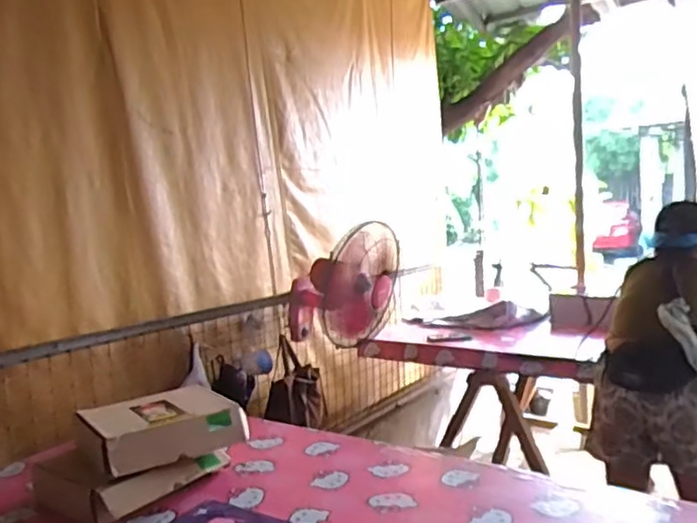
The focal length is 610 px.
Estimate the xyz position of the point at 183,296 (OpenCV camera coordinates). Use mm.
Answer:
(-509, 109, 1843)

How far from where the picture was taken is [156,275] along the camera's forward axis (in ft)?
5.91

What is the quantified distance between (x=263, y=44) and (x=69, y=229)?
115.3 centimetres

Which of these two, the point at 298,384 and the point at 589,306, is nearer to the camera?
the point at 298,384

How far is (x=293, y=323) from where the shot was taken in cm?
215.8

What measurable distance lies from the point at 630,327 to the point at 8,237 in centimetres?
177.4

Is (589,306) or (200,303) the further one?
(589,306)

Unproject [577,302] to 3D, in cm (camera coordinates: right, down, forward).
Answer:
(97.1, 17.4, 262.9)

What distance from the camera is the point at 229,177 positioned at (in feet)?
6.95

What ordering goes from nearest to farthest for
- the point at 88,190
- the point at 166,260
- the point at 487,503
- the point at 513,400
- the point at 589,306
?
the point at 487,503 → the point at 88,190 → the point at 166,260 → the point at 513,400 → the point at 589,306

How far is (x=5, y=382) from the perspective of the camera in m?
1.36

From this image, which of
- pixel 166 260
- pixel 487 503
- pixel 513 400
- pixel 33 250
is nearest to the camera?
pixel 487 503

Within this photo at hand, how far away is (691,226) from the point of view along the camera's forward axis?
6.422 ft

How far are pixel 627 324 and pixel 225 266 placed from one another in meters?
1.29

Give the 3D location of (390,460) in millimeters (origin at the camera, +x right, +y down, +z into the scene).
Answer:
(86, 409, 1254)

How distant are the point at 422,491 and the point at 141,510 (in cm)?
50.7

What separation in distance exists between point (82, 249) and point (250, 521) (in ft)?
3.63

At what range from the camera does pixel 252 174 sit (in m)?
2.22

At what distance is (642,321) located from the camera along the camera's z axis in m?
1.89

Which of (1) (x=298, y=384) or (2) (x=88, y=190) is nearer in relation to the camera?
(2) (x=88, y=190)

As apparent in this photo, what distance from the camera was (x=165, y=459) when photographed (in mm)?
1084

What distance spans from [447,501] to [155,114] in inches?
55.56

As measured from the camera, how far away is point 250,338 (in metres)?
2.03
